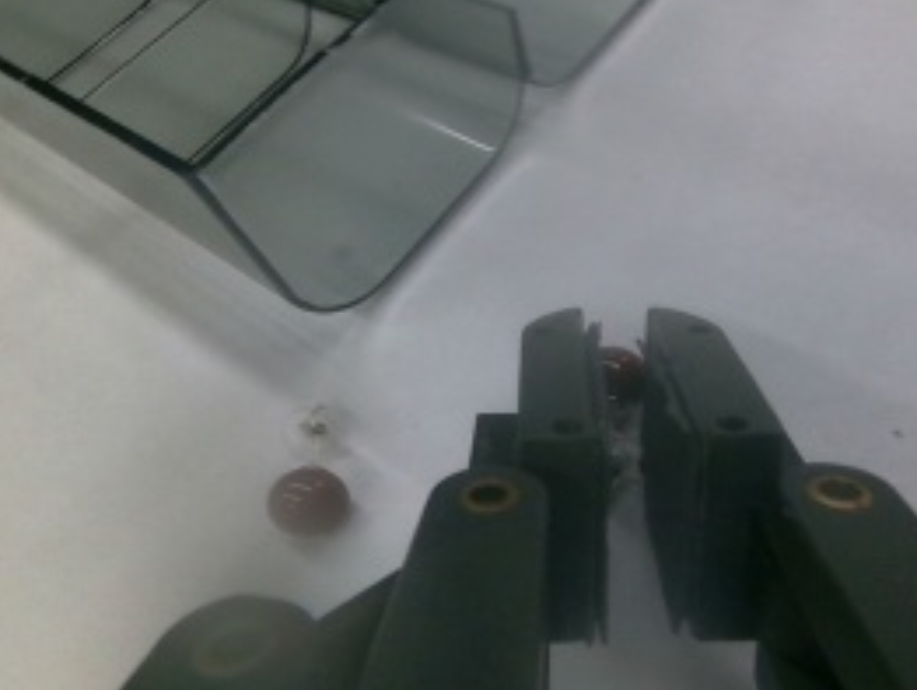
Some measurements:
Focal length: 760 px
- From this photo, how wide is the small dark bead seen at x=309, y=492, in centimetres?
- Roughly 1.1 cm
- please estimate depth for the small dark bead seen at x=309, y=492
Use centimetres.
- Roughly 10.7 cm
